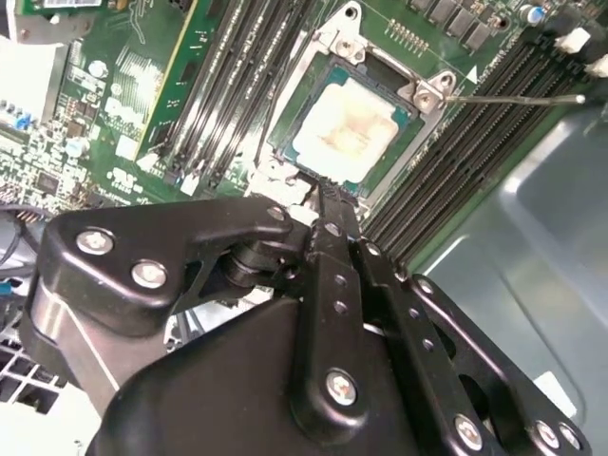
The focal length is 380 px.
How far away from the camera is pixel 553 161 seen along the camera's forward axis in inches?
7.47

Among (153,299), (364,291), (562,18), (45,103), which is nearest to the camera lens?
(153,299)

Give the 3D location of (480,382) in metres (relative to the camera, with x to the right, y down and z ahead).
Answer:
(0.047, 0.041, 0.098)

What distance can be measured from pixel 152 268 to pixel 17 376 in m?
0.218

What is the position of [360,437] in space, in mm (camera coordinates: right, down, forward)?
(10, 35, 62)

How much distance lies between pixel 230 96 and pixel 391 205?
4.18 inches

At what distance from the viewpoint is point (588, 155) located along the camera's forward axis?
17.3cm

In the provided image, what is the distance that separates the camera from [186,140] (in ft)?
0.645

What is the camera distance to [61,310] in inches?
2.59

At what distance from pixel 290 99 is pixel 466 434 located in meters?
0.161

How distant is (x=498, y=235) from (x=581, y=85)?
0.264 ft

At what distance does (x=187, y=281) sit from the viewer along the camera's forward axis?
9.4 cm

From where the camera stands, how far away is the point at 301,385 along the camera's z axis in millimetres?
61

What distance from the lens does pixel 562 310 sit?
14.7 centimetres

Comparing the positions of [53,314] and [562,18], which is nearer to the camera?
[53,314]

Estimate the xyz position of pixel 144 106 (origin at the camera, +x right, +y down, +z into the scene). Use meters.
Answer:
(-0.081, -0.061, 0.192)

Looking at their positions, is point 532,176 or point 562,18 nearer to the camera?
point 562,18

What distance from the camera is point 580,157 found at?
17.6 cm

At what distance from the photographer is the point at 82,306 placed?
2.56 inches

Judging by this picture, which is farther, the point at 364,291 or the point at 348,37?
the point at 348,37

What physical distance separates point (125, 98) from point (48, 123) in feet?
0.152

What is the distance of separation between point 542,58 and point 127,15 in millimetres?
192

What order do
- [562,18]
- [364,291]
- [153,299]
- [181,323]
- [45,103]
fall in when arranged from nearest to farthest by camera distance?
[153,299] → [364,291] → [562,18] → [45,103] → [181,323]
